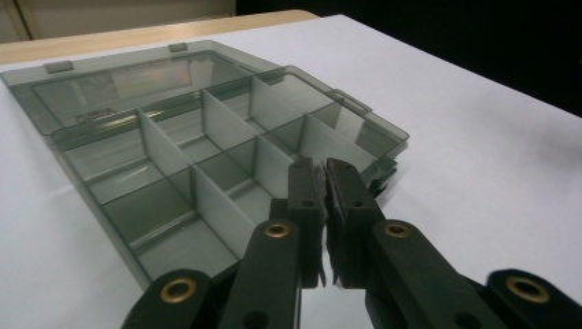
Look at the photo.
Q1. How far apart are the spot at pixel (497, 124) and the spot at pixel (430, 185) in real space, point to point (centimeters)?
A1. approx. 18.5 cm

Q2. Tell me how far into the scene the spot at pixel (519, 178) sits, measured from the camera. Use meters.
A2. approx. 0.285 m

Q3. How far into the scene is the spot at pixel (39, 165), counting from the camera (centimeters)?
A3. approx. 19.6 cm

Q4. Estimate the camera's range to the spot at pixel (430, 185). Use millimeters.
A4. approx. 252 mm

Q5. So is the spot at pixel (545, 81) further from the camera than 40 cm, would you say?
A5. yes

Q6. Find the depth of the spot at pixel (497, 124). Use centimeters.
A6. approx. 36.1 cm

